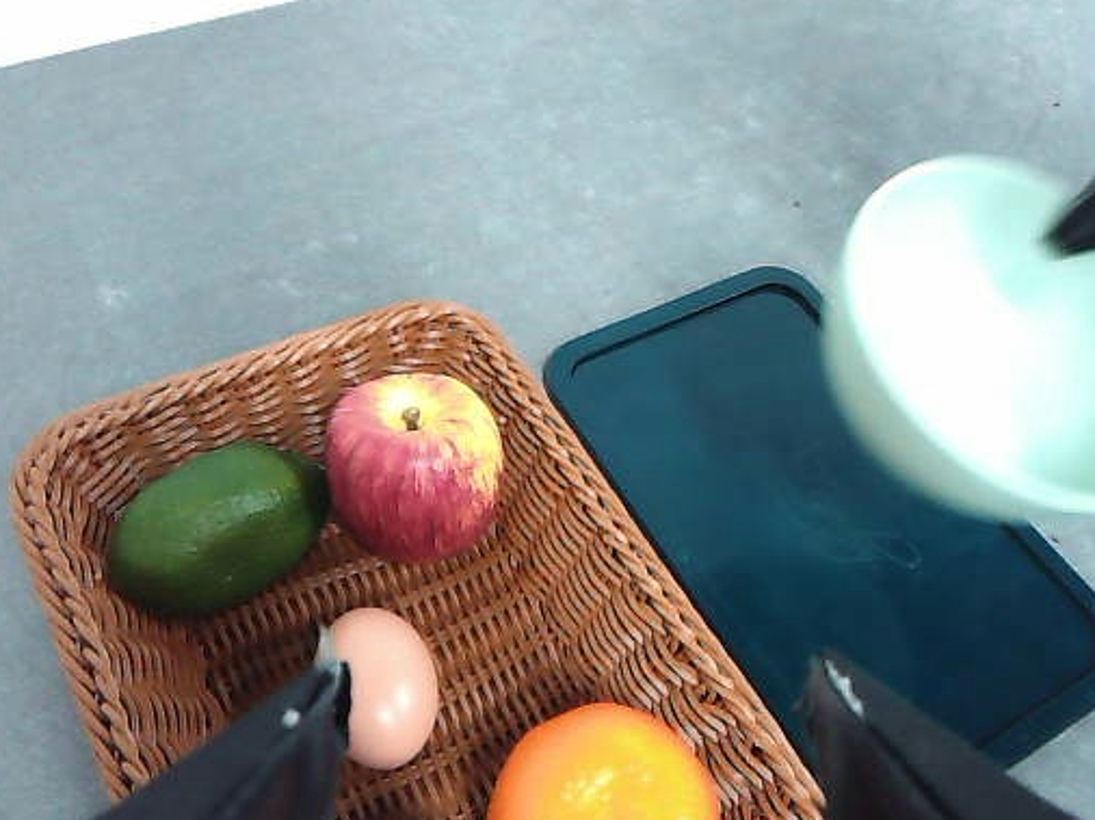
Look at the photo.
What depth does the camera see the egg at?
(A) 51.3 centimeters
(B) 34.8 centimeters
(C) 23.6 centimeters
=> (B)
Determine the physical width of the apple at 414,446.
(A) 13.2 centimeters
(B) 26.2 centimeters
(C) 6.6 centimeters
(D) 3.3 centimeters
=> (C)
How distant is the apple at 414,446 from the basket at 557,615?
(A) 5.7 centimeters
(B) 3.4 centimeters
(C) 2.0 centimeters
(D) 9.6 centimeters
=> (D)
Need depth of the basket from the camera.
(A) 83.8 centimeters
(B) 58.5 centimeters
(C) 40.8 centimeters
=> (C)
